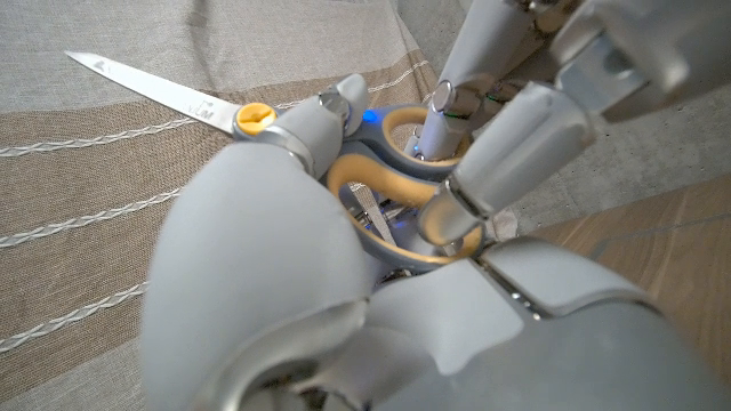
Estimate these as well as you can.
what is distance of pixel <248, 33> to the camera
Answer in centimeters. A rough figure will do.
The depth is 57 centimeters.
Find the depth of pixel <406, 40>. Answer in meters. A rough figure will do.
Roughly 0.86 meters from the viewpoint.
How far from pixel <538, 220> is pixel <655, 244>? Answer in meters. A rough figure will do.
Close to 0.36 meters.
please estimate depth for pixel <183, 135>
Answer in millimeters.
It's about 428 millimeters away.
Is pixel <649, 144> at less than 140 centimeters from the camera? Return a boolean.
true
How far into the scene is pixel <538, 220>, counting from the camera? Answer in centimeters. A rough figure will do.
Its depth is about 75 centimeters.
